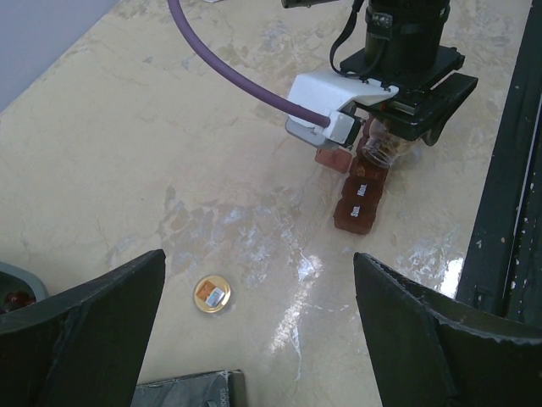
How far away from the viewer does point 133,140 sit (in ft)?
1.510

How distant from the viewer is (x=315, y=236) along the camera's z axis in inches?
13.91

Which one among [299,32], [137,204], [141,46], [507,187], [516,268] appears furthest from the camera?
[141,46]

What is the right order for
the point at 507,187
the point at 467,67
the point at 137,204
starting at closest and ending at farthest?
1. the point at 507,187
2. the point at 137,204
3. the point at 467,67

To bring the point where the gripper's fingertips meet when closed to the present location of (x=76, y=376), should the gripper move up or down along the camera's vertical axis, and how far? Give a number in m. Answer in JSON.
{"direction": "down", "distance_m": 0.018}

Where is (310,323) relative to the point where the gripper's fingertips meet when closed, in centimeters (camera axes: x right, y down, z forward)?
(4.0, 8.6, 16.3)

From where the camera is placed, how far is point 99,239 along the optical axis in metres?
0.390

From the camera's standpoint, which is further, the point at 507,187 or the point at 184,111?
the point at 184,111

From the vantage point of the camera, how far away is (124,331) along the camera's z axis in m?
0.107

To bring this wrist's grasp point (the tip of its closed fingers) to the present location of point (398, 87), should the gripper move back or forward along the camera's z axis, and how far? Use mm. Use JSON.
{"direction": "forward", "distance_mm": 102}

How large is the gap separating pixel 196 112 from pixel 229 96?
54mm

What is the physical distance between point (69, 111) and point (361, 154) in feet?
1.481

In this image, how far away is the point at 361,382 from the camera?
282mm

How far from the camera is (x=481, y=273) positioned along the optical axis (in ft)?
1.031

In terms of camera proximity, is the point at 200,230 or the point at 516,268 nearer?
the point at 516,268

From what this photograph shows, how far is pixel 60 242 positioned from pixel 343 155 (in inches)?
13.84

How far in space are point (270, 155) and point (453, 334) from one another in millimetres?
359

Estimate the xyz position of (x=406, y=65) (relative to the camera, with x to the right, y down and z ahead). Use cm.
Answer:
(10.1, -10.8, 25.3)

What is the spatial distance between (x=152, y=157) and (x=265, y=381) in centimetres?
30.9

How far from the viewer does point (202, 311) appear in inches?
13.05

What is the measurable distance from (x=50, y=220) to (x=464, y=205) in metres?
0.490

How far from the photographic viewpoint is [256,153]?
1.369ft

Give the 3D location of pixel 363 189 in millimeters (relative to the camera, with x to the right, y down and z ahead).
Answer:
(91, -17, 344)

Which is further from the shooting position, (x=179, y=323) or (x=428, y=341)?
(x=179, y=323)

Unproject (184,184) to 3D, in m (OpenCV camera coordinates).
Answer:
(-0.115, -0.027, 0.410)

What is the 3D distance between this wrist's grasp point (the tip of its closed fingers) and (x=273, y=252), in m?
0.205

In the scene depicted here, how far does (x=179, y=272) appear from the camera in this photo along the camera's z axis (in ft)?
1.165
